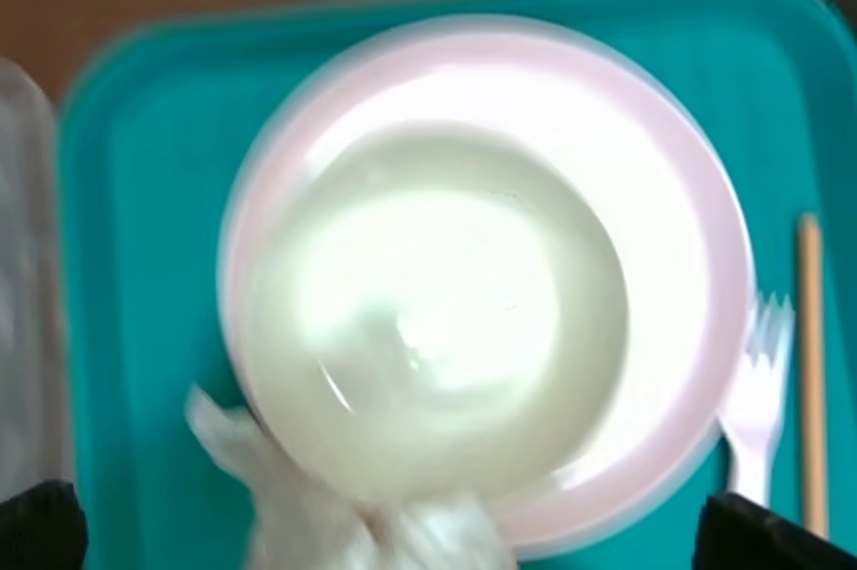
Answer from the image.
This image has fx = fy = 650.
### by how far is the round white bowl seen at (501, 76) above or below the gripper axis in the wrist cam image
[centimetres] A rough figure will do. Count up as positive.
4

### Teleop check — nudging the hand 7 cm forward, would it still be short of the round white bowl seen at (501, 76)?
yes

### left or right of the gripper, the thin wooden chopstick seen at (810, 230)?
right

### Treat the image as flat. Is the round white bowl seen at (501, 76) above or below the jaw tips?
above

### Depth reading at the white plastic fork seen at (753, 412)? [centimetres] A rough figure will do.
24

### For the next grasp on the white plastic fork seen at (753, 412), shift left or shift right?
right

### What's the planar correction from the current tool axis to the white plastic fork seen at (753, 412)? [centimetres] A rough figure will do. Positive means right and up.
13, -7

